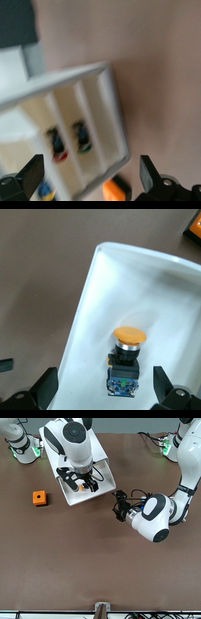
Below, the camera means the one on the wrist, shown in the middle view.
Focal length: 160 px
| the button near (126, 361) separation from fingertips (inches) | 1.3 |
